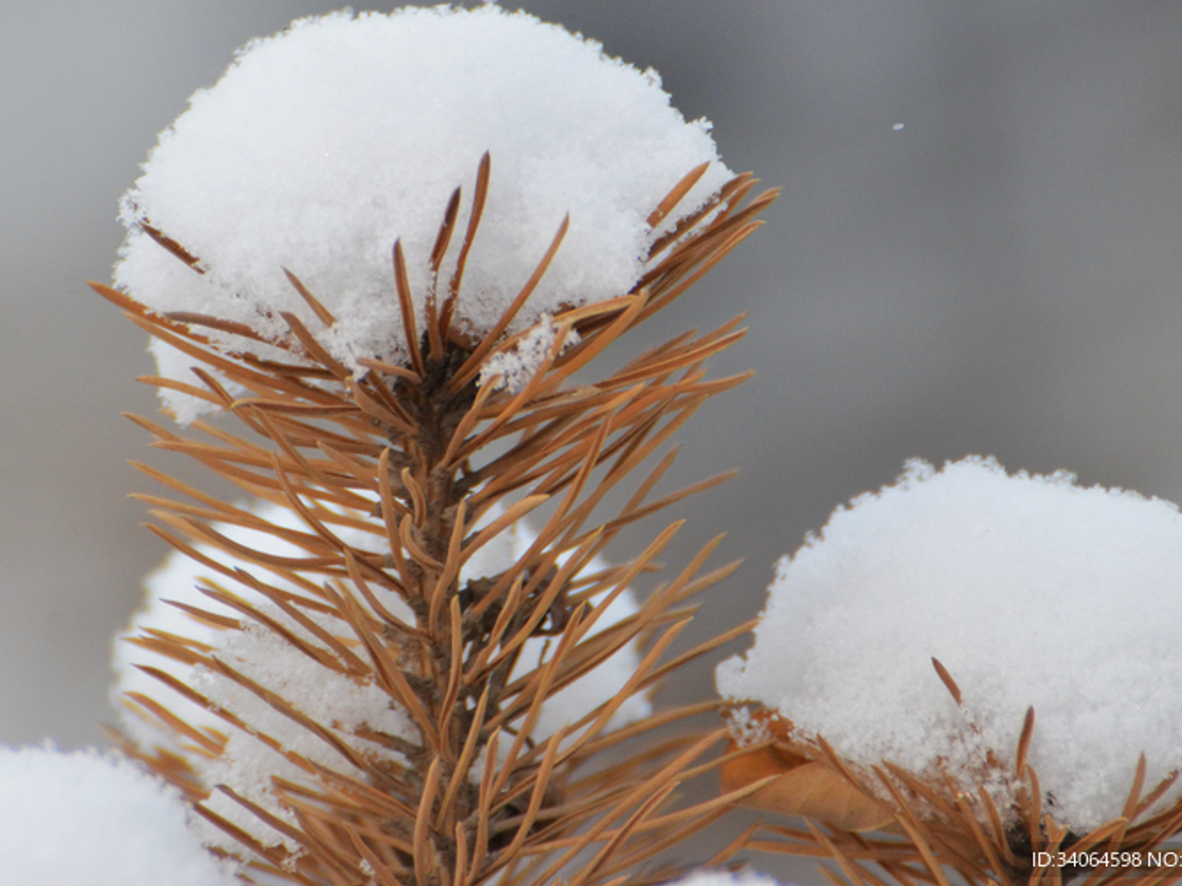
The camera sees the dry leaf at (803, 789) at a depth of 12.5 centimetres.
